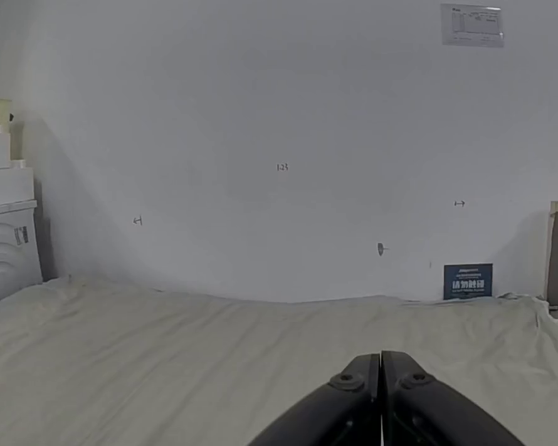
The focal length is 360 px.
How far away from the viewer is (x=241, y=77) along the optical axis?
1252mm

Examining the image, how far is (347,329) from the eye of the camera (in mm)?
965

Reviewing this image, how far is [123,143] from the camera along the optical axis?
1.448m

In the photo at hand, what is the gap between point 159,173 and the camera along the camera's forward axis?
140.6 centimetres

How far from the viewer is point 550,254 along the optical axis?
90.5 cm

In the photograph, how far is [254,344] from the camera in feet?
3.021

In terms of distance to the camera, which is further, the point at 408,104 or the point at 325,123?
the point at 325,123

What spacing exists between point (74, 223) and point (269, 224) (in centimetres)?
101.7

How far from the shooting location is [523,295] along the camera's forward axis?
0.980 meters

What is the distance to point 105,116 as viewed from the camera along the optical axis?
1464 mm

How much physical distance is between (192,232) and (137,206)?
0.940 feet

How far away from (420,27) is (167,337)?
126.9 cm

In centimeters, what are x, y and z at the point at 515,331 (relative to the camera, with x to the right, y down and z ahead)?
(59.1, 29.8, 75.5)

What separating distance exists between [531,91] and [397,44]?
0.510m

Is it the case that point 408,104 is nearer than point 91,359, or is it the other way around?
point 91,359

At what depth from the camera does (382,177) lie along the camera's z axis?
1.152 meters

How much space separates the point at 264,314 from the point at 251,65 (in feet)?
2.840

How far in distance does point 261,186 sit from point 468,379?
0.918 metres

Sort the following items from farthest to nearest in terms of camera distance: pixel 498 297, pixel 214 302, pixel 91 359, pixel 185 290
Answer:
pixel 185 290
pixel 214 302
pixel 498 297
pixel 91 359

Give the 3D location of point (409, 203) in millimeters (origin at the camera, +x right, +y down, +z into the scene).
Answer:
(436, -63, 1137)

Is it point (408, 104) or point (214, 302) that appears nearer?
point (408, 104)

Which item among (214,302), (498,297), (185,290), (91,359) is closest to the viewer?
(91,359)

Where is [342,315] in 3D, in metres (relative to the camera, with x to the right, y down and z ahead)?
(0.186, 0.286, 1.066)
